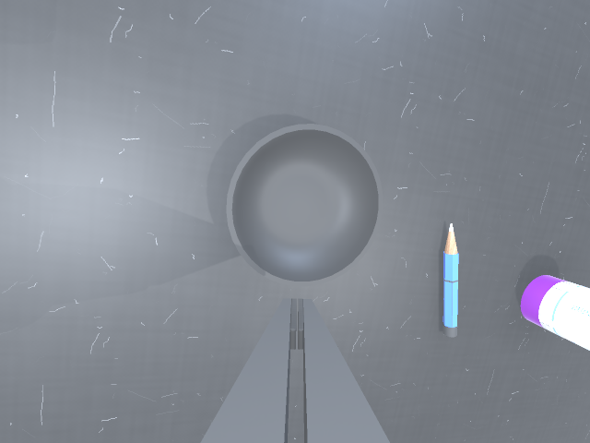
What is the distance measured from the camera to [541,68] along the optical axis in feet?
0.68

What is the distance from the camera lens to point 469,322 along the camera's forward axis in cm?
23.6

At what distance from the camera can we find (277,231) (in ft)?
0.57

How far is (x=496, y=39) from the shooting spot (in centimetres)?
19.4

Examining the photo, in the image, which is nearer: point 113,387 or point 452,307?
point 113,387

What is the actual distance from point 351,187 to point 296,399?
0.527 ft

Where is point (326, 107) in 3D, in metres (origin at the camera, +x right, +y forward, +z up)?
(0.020, 0.173, 0.071)

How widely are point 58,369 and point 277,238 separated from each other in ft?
0.49

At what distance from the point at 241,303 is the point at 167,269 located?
0.05 m

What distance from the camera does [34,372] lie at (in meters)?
0.16

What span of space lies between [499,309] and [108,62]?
0.33 meters

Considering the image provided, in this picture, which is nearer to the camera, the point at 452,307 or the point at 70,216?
the point at 70,216

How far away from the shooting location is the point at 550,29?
204mm

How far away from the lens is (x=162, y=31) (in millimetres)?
144

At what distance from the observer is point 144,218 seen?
0.519 feet

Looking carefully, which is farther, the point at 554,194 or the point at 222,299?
the point at 554,194

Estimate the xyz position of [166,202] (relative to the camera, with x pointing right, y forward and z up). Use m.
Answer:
(-0.074, 0.160, 0.011)

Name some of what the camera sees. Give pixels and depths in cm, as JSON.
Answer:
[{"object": "pencil", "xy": [450, 286], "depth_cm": 21.3}]
